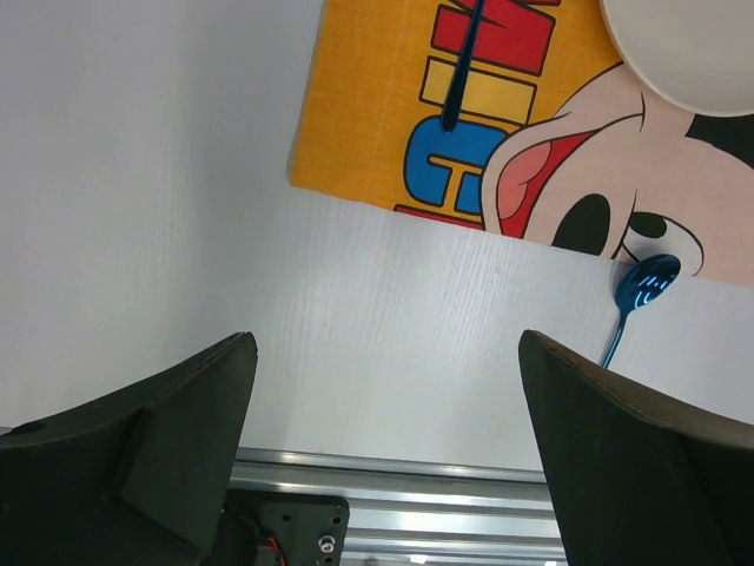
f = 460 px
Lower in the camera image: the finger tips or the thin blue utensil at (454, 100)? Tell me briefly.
In the camera image, the finger tips appear lower than the thin blue utensil at (454, 100).

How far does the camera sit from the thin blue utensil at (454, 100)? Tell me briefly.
About 291 millimeters.

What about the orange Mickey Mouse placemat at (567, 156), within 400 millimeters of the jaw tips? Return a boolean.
True

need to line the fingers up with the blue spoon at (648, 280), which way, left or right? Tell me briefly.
Looks like right.

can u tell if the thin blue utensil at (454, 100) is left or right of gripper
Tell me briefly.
Right, no doubt.

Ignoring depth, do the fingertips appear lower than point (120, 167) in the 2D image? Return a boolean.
True.

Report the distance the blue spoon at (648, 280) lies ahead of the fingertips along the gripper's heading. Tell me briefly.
137 millimeters ahead.

